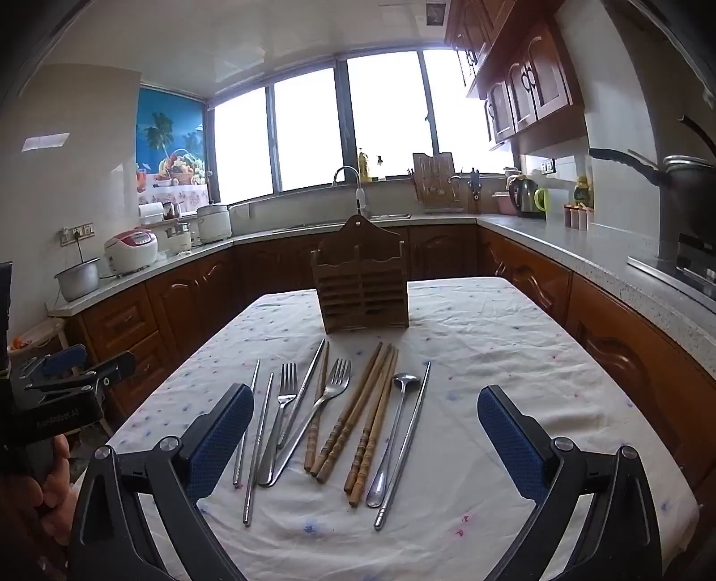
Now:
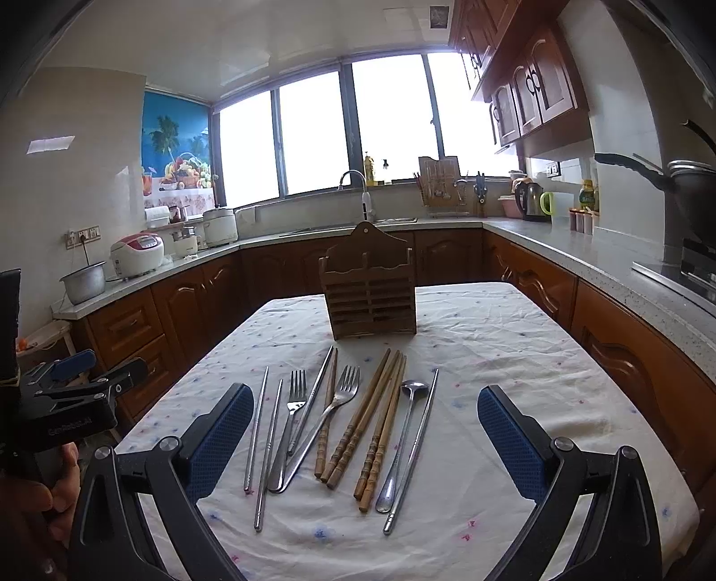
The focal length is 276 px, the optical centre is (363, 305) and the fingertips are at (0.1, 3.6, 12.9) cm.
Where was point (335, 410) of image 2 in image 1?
[326, 403]
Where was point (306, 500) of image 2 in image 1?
[296, 494]
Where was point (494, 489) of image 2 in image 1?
[490, 482]
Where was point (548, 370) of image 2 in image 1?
[542, 363]
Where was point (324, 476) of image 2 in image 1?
[314, 469]
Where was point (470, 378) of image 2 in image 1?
[463, 371]
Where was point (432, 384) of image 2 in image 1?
[424, 377]
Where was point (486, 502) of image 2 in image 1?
[481, 495]
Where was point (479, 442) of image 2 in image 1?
[474, 435]
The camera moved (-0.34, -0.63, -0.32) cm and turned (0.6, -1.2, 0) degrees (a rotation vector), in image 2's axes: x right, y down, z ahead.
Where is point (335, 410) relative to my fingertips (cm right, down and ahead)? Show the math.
In image 1: (326, 403)
Lens distortion: small
Without the rotation = (326, 403) rotated by (-0.6, 1.2, 0) degrees = (332, 406)
Shift in y = 406 - 410 = -4 px, too small to triangulate
Estimated depth ~ 27.3 cm
Right of the camera ~ -2.9 cm
Down from the camera ~ 11.0 cm
From the fingertips = (right, down, depth) - fingertips = (-2.9, 11.0, 27.3) - (0.1, 3.6, 12.9) = (-3.0, 7.4, 14.4) cm
Is that point where the fingertips would close? no
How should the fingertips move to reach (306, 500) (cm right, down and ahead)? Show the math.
In image 1: (296, 494)
Lens distortion: too large to triangulate
Estimated depth ~ 17.0 cm
Right of the camera ~ -4.4 cm
Down from the camera ~ 15.0 cm
From the fingertips = (right, down, depth) - fingertips = (-4.4, 15.0, 17.0) - (0.1, 3.6, 12.9) = (-4.5, 11.4, 4.1) cm
Is that point where the fingertips would close? no
